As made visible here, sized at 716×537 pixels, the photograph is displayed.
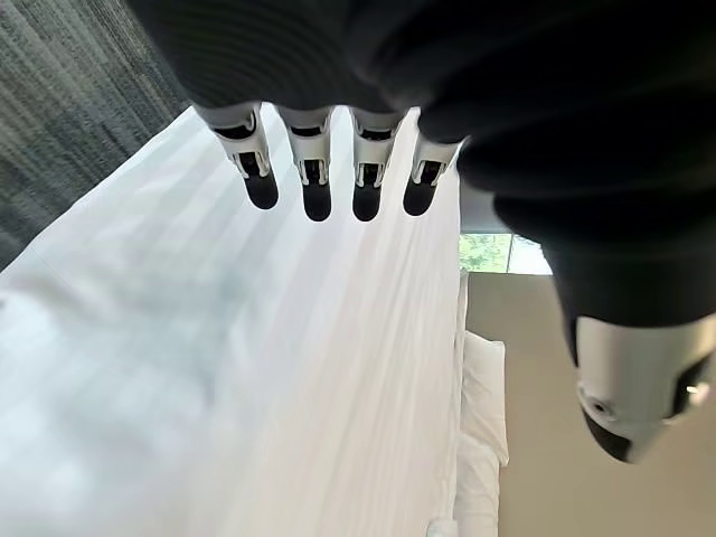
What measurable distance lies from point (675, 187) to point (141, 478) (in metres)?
0.213

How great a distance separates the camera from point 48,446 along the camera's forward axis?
153 millimetres

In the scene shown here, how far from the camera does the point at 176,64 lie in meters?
0.070

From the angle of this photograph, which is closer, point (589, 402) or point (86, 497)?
point (589, 402)

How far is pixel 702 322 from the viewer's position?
2.63 inches

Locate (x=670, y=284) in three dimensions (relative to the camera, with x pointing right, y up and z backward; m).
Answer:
(0.054, 0.001, -0.062)

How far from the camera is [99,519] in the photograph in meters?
0.148

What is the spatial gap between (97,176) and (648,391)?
2.273 feet

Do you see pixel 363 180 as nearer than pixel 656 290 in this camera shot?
No

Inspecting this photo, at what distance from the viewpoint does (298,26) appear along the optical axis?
58mm

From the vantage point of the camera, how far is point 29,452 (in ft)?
0.490

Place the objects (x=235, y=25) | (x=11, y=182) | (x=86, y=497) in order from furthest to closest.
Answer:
(x=11, y=182), (x=86, y=497), (x=235, y=25)

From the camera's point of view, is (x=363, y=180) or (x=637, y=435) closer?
(x=637, y=435)

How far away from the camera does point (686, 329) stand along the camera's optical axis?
2.68 inches

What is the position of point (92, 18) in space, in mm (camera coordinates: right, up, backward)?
(-418, 415, -529)

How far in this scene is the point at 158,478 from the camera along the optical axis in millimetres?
167

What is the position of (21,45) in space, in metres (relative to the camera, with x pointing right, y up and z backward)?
(-0.449, 0.319, -0.446)

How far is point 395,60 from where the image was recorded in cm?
5.7

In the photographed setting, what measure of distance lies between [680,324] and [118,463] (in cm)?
21.0

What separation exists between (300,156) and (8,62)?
0.566 m

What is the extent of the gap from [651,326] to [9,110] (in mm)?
671

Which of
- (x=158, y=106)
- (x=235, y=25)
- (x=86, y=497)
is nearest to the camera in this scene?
(x=235, y=25)

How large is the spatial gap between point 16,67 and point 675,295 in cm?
69.4
